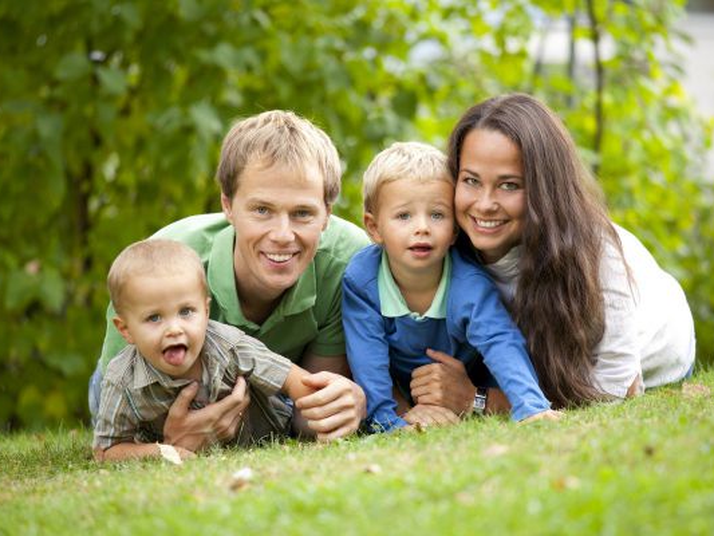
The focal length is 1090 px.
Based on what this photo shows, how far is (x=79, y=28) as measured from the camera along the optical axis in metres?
6.48

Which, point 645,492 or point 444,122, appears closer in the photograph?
point 645,492

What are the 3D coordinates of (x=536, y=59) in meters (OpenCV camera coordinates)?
(1.48, -1.71, 8.93)

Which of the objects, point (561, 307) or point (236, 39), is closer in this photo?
point (561, 307)

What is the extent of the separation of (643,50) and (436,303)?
12.4 feet

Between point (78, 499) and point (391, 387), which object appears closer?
point (78, 499)

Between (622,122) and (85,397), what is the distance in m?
4.14

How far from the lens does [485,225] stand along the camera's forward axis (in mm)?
4396

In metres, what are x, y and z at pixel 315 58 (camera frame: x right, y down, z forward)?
(-0.25, -1.25, 6.51)

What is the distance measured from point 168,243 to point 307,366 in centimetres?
98

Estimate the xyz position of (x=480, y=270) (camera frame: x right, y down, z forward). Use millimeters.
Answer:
(517, 8, 4560)

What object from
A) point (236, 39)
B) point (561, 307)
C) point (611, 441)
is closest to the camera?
point (611, 441)

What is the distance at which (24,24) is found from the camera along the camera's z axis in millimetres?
6344

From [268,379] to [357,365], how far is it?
16.2 inches

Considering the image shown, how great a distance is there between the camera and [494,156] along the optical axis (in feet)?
14.4

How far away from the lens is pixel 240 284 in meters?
4.62

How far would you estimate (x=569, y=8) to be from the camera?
7.29 meters

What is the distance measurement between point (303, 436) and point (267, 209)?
3.20ft

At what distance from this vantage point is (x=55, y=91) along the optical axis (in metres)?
6.50

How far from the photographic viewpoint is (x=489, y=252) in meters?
4.56

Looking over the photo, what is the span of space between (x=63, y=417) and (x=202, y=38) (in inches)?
98.4

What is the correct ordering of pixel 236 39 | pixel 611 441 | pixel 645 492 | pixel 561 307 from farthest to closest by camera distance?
1. pixel 236 39
2. pixel 561 307
3. pixel 611 441
4. pixel 645 492

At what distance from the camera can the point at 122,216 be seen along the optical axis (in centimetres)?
689
